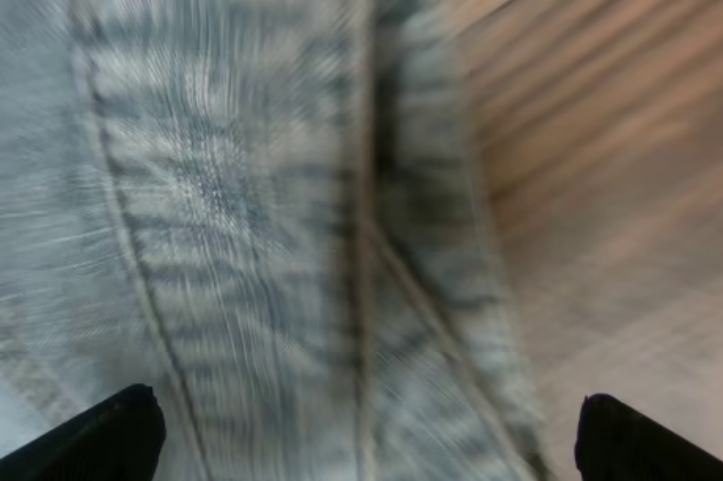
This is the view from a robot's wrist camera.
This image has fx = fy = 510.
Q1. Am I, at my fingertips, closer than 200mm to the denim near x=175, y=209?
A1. Yes

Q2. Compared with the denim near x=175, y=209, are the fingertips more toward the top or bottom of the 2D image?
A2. Bottom

